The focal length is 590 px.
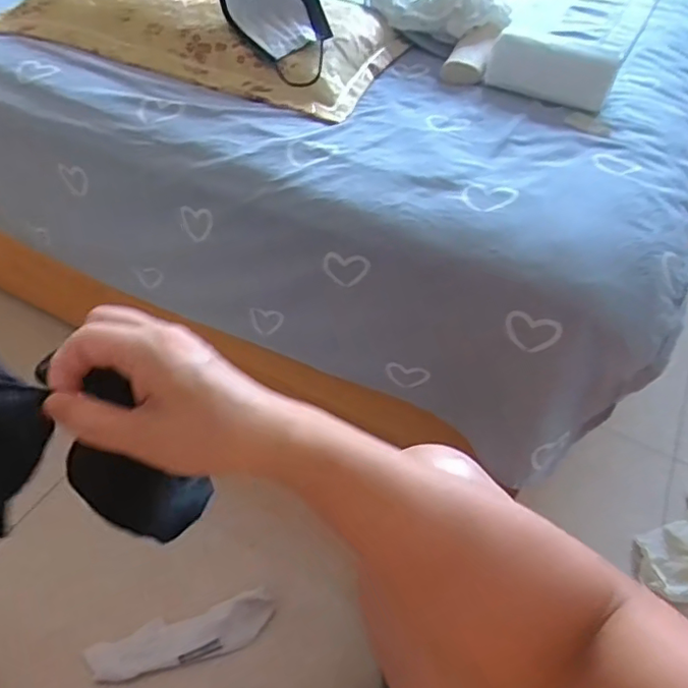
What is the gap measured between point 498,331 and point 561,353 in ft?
0.20

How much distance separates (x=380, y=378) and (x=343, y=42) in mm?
416

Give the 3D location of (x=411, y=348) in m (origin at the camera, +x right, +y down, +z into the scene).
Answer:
(0.072, 0.005, 0.624)

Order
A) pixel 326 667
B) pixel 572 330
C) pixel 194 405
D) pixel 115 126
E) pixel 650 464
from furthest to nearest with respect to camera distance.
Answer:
pixel 650 464 > pixel 326 667 > pixel 115 126 > pixel 572 330 > pixel 194 405

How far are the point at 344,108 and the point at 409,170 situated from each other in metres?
0.15

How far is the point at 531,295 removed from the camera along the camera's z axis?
0.52 meters

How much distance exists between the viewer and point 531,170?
23.30 inches

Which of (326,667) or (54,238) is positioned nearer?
(326,667)

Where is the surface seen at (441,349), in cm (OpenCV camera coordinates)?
(10.0, 0.6, 60.6)

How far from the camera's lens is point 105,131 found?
25.86 inches

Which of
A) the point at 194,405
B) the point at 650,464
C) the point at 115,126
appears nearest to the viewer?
the point at 194,405

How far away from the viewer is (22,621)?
2.450 ft

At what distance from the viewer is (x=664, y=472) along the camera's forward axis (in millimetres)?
949

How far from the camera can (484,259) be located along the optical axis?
0.53m

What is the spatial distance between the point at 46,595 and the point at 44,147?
0.57m

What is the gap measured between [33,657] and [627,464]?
2.974ft

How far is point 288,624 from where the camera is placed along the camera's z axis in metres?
0.76

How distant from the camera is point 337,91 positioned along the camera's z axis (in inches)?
27.17

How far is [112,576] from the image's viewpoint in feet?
2.60

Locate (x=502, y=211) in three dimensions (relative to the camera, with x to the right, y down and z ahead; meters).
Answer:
(0.145, -0.122, 0.539)

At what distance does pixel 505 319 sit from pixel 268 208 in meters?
0.26

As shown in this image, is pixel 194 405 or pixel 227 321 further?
pixel 227 321

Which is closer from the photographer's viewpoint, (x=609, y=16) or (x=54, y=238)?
(x=54, y=238)
